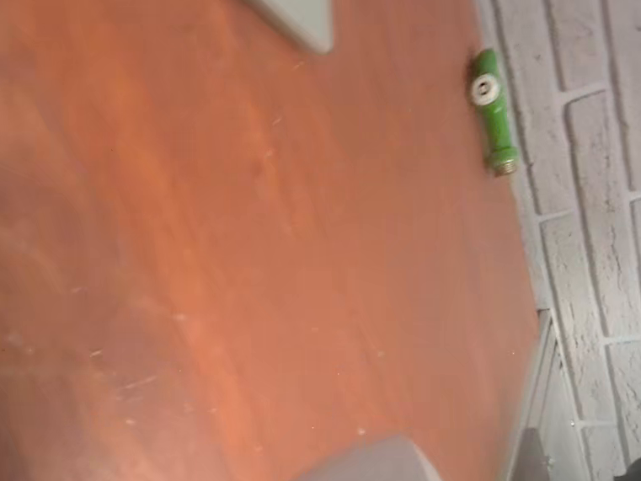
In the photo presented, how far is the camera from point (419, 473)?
8.0 centimetres

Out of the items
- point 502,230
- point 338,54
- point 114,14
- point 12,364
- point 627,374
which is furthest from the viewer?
point 627,374

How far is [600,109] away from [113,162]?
1.843 ft

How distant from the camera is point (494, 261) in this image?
510mm

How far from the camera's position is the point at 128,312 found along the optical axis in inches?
6.25

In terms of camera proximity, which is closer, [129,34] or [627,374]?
[129,34]

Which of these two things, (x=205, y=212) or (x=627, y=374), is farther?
(x=627, y=374)

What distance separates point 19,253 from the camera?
0.136 m

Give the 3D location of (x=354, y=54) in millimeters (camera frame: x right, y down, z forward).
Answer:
(17, -90, 332)

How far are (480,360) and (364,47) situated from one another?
227 millimetres

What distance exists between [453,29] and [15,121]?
1.394 ft

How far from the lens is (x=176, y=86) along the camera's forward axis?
198mm

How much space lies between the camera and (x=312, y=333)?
24.1cm

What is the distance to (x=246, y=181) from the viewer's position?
222 millimetres

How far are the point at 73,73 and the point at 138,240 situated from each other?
0.146ft

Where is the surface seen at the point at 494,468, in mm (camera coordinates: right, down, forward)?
(133, 165, 420)

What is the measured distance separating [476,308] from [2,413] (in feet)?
1.229

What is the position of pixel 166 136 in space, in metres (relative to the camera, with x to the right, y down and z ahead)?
(-0.050, -0.029, 0.189)

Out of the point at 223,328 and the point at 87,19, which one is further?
the point at 223,328

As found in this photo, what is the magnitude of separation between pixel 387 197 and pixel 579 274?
1.373 feet

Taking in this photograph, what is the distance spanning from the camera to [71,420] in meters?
0.136

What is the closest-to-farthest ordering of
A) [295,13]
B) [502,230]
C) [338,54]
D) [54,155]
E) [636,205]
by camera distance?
[54,155]
[295,13]
[338,54]
[502,230]
[636,205]

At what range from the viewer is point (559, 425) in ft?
2.073
